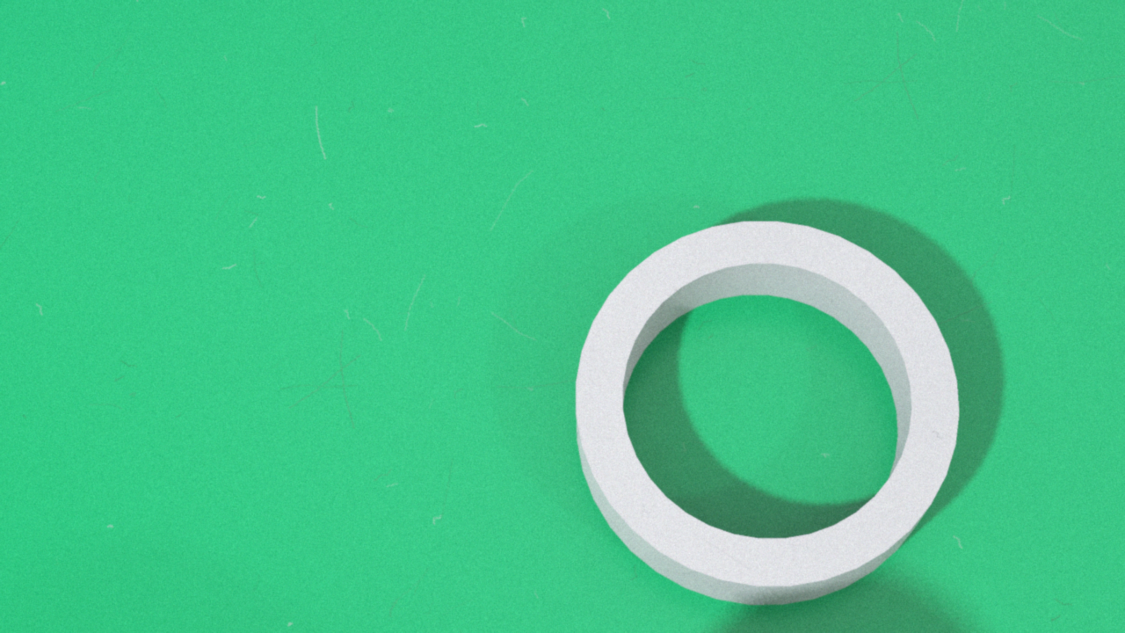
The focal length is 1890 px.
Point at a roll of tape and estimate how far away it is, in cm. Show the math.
Position in the image: (824, 287)
Opposite edges: (767, 221), (767, 604)
Size in pixels = 604 − 221 = 383 px
True size ≈ 10.3 cm
Distance = focal length × true size / size in pixels = 1890 × 10.3 / 383 = 50.8 cm
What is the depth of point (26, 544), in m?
0.510
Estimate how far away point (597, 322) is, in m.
0.504
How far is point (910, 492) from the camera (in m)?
0.487
